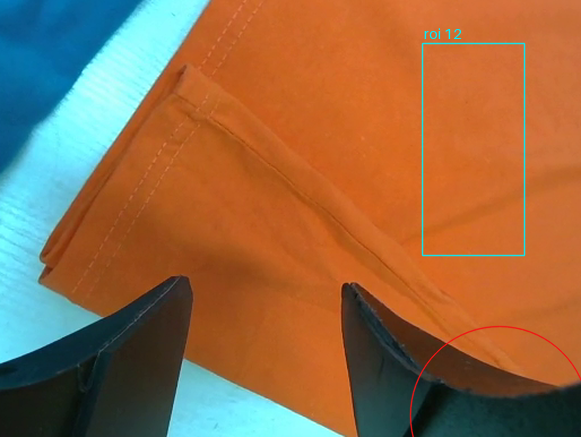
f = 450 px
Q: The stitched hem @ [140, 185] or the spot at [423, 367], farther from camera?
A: stitched hem @ [140, 185]
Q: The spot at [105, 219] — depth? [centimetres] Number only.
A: 17.3
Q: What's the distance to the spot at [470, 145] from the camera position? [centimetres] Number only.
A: 25.9
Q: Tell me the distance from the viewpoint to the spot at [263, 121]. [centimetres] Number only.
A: 20.4
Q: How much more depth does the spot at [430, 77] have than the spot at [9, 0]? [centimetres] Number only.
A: 10.6
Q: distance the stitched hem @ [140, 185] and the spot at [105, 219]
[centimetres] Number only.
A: 1.9
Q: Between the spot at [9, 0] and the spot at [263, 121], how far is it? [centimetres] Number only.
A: 10.3
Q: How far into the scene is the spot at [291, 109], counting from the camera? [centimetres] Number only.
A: 20.9
